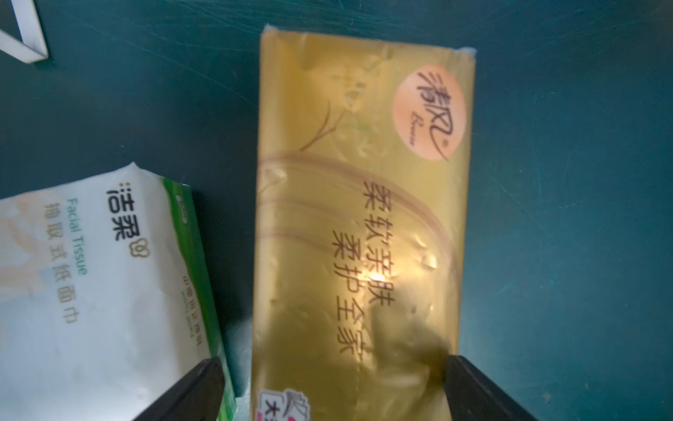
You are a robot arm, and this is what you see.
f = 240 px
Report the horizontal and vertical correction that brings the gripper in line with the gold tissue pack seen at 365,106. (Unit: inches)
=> 0.4 inches to the right, 3.3 inches up.
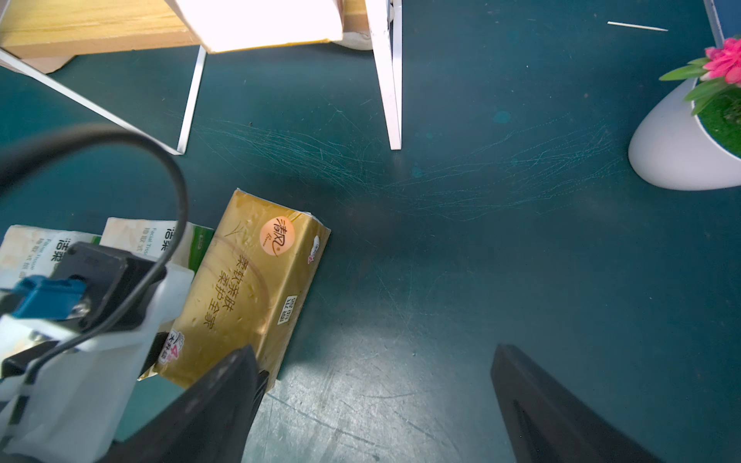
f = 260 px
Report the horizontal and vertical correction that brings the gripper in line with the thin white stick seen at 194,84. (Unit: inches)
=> 10.0 inches to the left, 3.4 inches up.
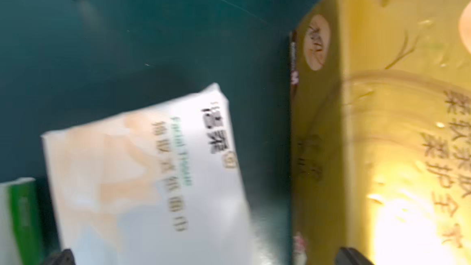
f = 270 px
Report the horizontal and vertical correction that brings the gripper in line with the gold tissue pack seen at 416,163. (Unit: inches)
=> 3.4 inches to the right, 0.6 inches up.
